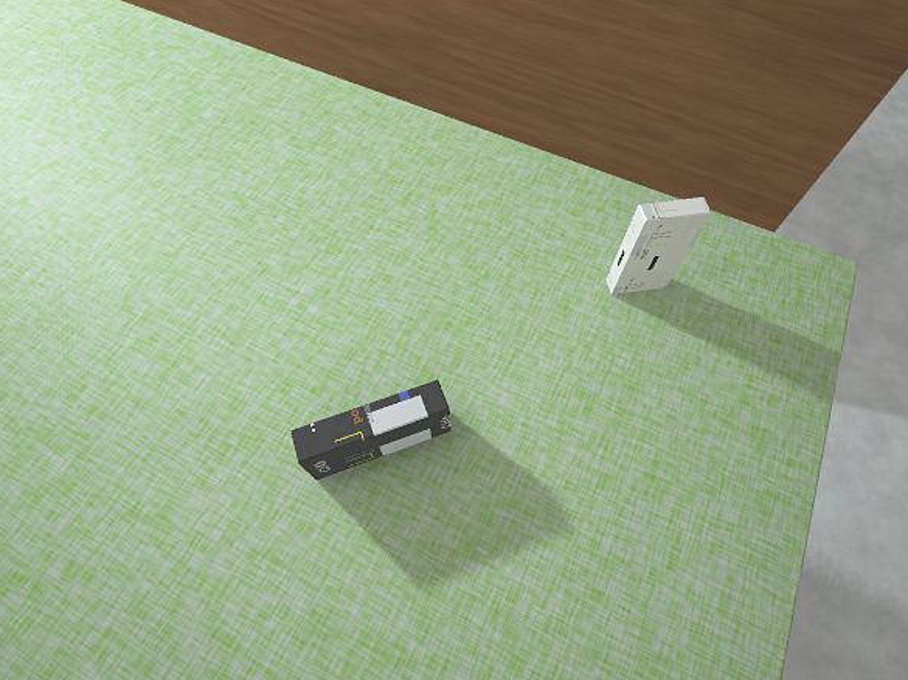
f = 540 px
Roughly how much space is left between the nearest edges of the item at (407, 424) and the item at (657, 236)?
0.141 m
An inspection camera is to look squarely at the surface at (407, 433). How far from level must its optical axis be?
0°
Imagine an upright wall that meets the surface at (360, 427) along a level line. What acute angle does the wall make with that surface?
90°
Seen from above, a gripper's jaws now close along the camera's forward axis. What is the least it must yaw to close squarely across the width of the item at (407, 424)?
20°
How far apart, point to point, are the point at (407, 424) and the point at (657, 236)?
0.181 m
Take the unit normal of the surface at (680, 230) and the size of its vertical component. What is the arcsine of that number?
0°
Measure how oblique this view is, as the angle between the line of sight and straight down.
27°
